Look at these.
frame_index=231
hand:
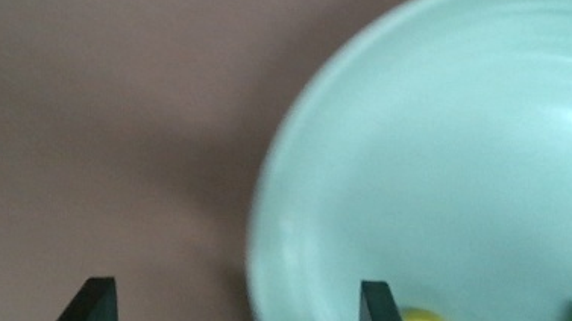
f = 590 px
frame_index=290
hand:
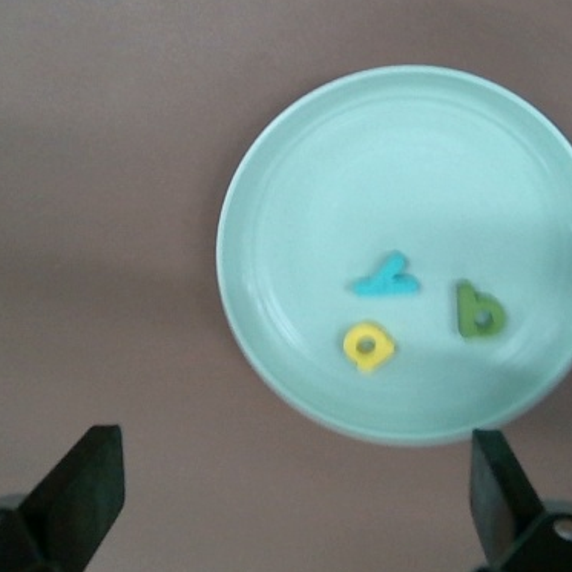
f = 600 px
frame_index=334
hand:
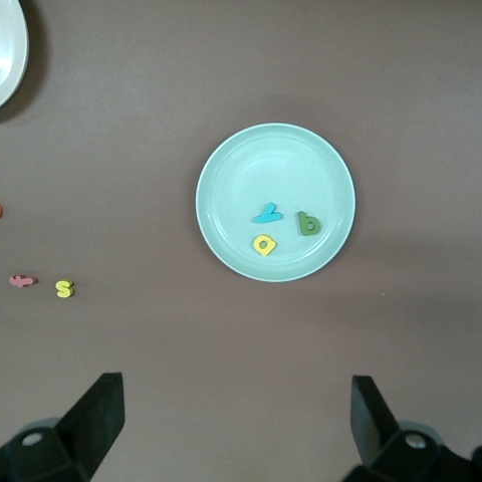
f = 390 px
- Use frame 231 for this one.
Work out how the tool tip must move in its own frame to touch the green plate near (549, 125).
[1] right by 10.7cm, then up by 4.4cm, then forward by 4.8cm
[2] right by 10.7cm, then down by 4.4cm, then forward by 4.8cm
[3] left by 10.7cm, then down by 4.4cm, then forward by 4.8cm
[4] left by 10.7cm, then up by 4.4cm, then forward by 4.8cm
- 1
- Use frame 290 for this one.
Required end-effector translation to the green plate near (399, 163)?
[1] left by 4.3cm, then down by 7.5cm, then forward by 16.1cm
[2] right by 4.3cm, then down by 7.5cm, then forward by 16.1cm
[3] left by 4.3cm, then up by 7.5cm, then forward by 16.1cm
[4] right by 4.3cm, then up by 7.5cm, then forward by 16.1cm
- 4
